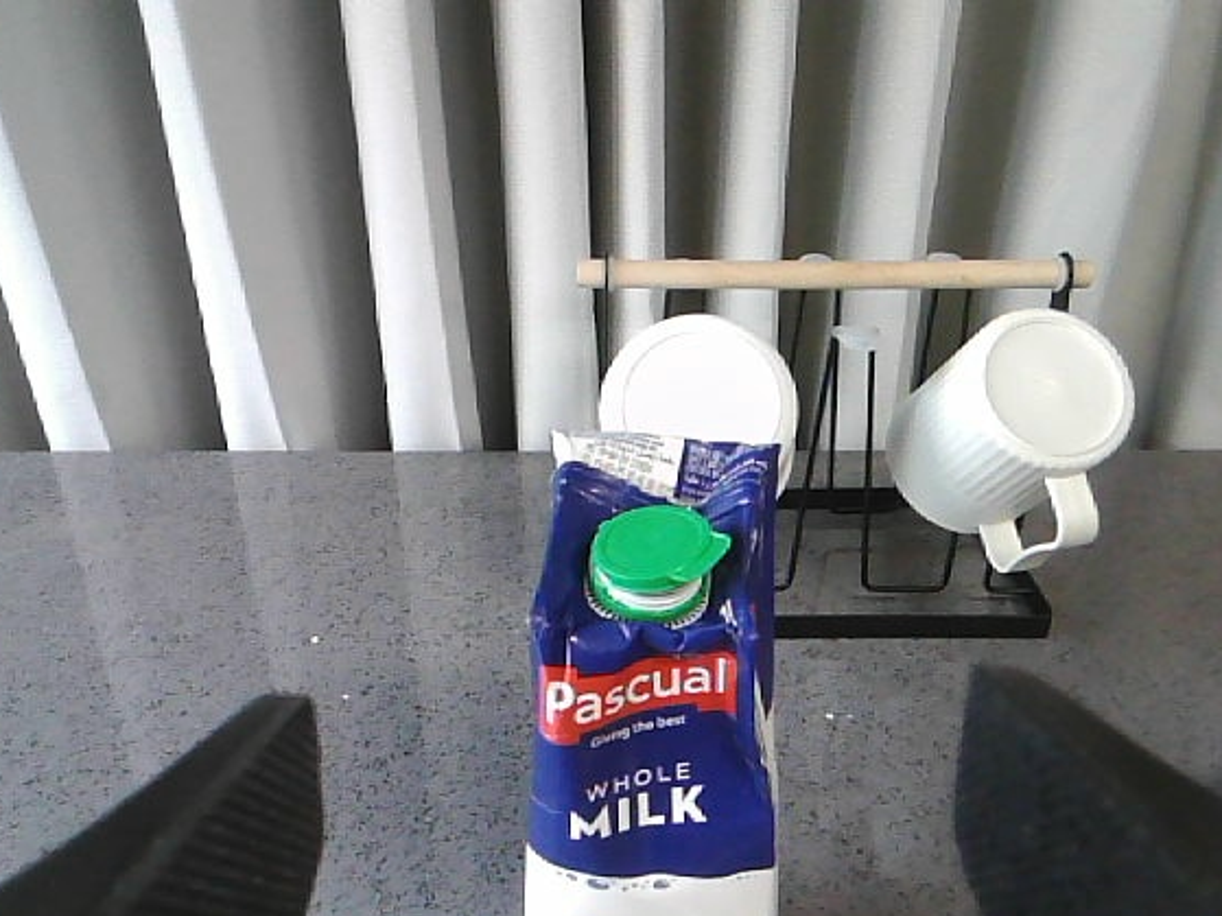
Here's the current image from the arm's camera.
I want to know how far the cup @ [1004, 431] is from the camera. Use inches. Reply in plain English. The cup @ [1004, 431] is at a depth of 17.6 inches.
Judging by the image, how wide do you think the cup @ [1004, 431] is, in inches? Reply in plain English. The width across the cup @ [1004, 431] works out to 4.4 inches.
